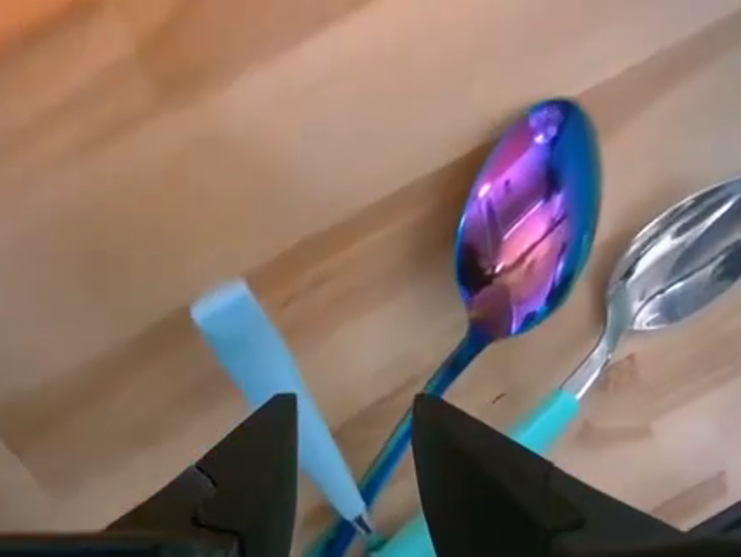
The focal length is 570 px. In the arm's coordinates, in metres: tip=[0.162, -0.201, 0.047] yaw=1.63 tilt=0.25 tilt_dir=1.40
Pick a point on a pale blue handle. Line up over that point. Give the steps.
Pale blue handle: pixel (249, 348)
Where the gripper would land: (293, 307)
Gap right in the picture ~ -0.014 m
Gap up in the picture ~ -0.008 m
Picture right, in the arm's axes = (cos(yaw), sin(yaw)) = (cos(1.63), sin(1.63)) = (-0.059, 0.998)
Picture up, in the arm's axes = (-sin(yaw), cos(yaw)) = (-0.998, -0.059)
Move = gap right * picture right + gap up * picture up = -0.014 * (-0.059, 0.998) + (-0.008) * (-0.998, -0.059) = (0.009, -0.013) m
Target = tip + move = (0.162, -0.201) + (0.009, -0.013) = (0.171, -0.214) m
Distance to move = sqrt(0.009**2 + (-0.013)**2) = 0.016 m
Lined up before moving (within 0.02 m)? 0.016 < 0.02, so yes
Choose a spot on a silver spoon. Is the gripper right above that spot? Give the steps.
Silver spoon: pixel (701, 253)
Where the gripper would land: (293, 307)
Gap right in the picture ~ 0.131 m
Gap up in the picture ~ 0.010 m
Picture right, in the arm's axes = (cos(yaw), sin(yaw)) = (cos(1.63), sin(1.63)) = (-0.059, 0.998)
Picture up, in the arm's axes = (-sin(yaw), cos(yaw)) = (-0.998, -0.059)
Move = gap right * picture right + gap up * picture up = 0.131 * (-0.059, 0.998) + 0.010 * (-0.998, -0.059) = (-0.018, 0.130) m
Target = tip + move = (0.162, -0.201) + (-0.018, 0.130) = (0.144, -0.071) m
Distance to move = sqrt((-0.018)**2 + 0.130**2) = 0.131 m
Lined up (within 0.02 m)? 0.131 >= 0.02, so no
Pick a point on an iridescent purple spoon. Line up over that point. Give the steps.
Iridescent purple spoon: pixel (529, 208)
Where the gripper would land: (293, 307)
Gap right in the picture ~ 0.062 m
Gap up in the picture ~ 0.029 m
Picture right, in the arm's axes = (cos(yaw), sin(yaw)) = (cos(1.63), sin(1.63)) = (-0.059, 0.998)
Picture up, in the arm's axes = (-sin(yaw), cos(yaw)) = (-0.998, -0.059)
Move = gap right * picture right + gap up * picture up = 0.062 * (-0.059, 0.998) + 0.029 * (-0.998, -0.059) = (-0.033, 0.060) m
Target = tip + move = (0.162, -0.201) + (-0.033, 0.060) = (0.129, -0.141) m
Distance to move = sqrt((-0.033)**2 + 0.060**2) = 0.068 m
Lined up before moving (within 0.02 m)? 0.068 >= 0.02, so no
